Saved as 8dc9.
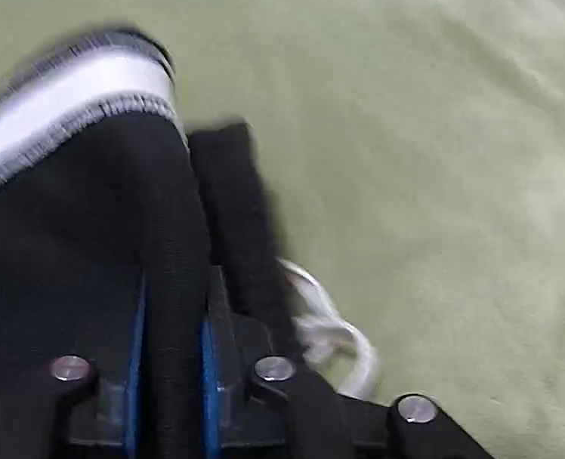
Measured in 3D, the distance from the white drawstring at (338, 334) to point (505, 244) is 3.3 inches.
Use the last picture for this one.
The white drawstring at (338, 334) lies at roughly 6.4 inches from the camera.
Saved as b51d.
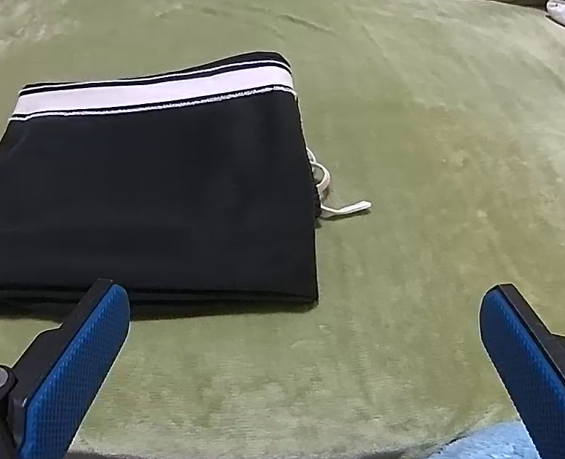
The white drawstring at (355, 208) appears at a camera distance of 15.0 inches.
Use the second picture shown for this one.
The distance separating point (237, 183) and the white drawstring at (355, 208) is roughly 4.1 inches.
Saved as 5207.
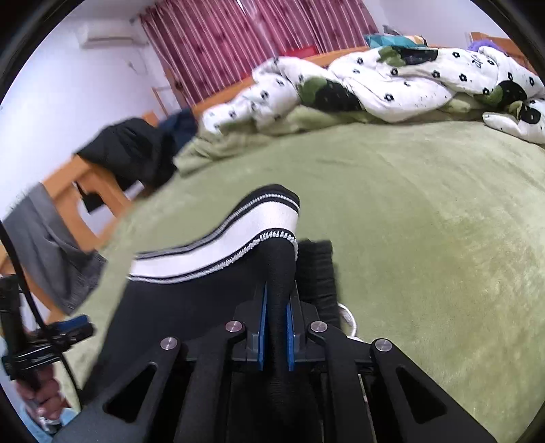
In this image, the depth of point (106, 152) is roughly 24.0 inches.
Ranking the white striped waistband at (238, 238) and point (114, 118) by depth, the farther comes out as point (114, 118).
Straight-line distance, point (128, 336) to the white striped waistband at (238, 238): 8.3 inches.
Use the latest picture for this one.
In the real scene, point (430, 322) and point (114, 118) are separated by 86.5 inches, point to point.
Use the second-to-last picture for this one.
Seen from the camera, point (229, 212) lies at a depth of 13.3 inches.
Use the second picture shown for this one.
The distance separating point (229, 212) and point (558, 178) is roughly 13.0 inches.
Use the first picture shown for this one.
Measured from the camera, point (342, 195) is 8.4 inches away.
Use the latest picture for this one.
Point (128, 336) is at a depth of 7.9 inches.
